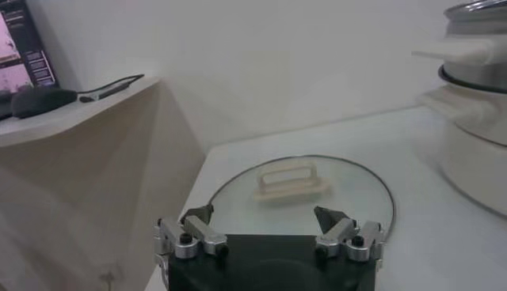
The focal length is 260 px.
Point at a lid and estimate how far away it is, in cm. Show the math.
Pixel: (280, 208)
Edges: (214, 195), (391, 195)
Apparent span = 391 − 214 = 177 px
Actual span ≈ 28.4 cm
Depth = focal length × actual span ÷ apparent span = 260 × 28.4 ÷ 177 = 41.7 cm
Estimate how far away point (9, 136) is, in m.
0.317
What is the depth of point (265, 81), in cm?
60.9
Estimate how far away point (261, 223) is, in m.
0.379
